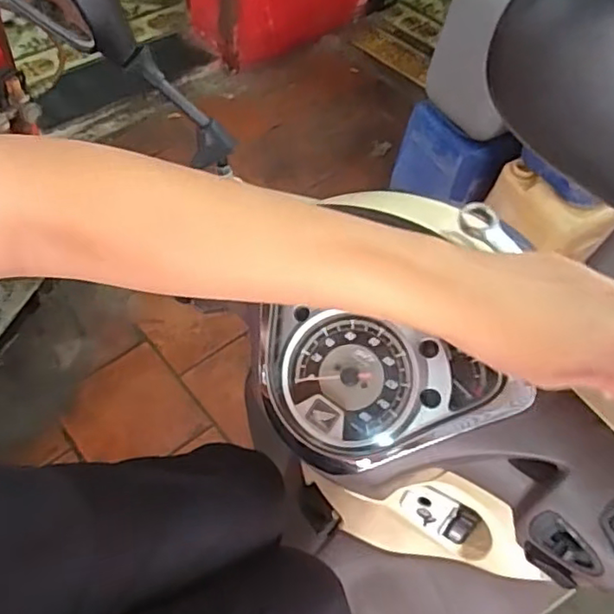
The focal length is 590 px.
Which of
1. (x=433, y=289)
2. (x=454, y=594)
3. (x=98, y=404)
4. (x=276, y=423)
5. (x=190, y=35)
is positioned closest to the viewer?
(x=433, y=289)

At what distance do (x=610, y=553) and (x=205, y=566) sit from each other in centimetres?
30.7

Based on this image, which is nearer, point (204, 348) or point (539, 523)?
point (539, 523)

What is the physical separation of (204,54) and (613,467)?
7.472ft

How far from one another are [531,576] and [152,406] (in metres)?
1.161

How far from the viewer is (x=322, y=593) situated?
1.750 ft

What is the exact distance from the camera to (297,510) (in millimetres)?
802

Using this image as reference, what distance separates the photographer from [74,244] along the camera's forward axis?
0.285 meters

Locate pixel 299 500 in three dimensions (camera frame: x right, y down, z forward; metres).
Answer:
(-0.015, 0.257, 0.805)

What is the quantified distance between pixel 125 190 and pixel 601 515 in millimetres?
319

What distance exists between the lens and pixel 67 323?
1.598 m

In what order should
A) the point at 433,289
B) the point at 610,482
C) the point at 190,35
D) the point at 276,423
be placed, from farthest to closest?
the point at 190,35
the point at 276,423
the point at 610,482
the point at 433,289

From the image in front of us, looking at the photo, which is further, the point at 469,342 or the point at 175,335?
the point at 175,335

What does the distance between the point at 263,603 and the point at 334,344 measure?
0.764 feet

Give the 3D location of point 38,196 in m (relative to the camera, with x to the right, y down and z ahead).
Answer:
(-0.128, -0.053, 0.268)

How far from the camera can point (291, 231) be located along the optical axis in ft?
0.984

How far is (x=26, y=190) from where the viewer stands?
0.267 metres

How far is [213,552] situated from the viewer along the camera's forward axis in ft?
1.683

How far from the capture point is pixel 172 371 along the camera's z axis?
1.543 metres

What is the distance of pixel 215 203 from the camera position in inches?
11.78

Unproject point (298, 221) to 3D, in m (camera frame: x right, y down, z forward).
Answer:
(-0.006, -0.044, 0.305)

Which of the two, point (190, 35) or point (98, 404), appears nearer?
point (98, 404)

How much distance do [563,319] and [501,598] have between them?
17.66 inches
